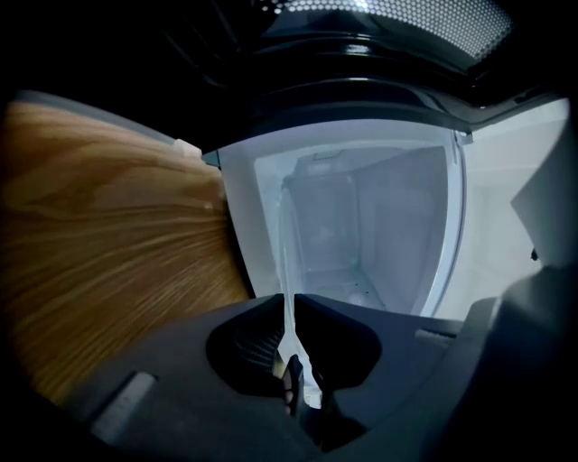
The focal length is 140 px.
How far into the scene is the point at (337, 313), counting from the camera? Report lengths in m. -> It's roughly 0.065 m from the lens.
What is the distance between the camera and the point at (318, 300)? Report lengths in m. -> About 0.085 m from the camera.
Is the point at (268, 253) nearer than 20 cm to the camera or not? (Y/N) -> Y.
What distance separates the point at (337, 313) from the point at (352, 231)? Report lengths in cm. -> Close to 33.1 cm.
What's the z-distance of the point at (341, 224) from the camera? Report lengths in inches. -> It's 14.0 in away.
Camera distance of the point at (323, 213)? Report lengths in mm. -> That's 350 mm.
